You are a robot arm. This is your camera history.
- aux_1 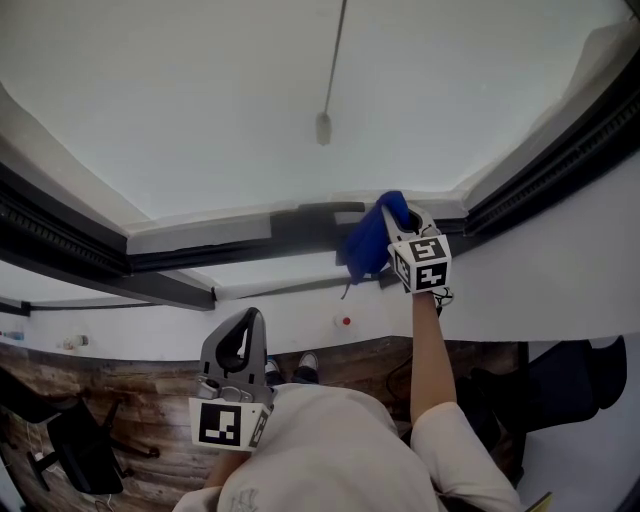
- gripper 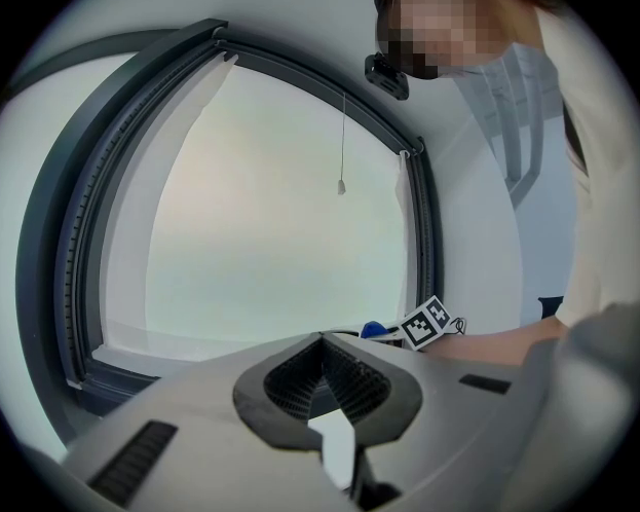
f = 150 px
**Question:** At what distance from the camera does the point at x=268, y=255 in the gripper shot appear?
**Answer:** 276 mm

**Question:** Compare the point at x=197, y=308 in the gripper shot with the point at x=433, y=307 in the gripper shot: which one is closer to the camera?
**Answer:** the point at x=197, y=308 in the gripper shot

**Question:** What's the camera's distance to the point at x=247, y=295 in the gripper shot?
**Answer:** 251 mm

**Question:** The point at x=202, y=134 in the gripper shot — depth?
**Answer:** 217 mm

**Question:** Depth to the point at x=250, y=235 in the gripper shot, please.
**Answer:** 262 mm

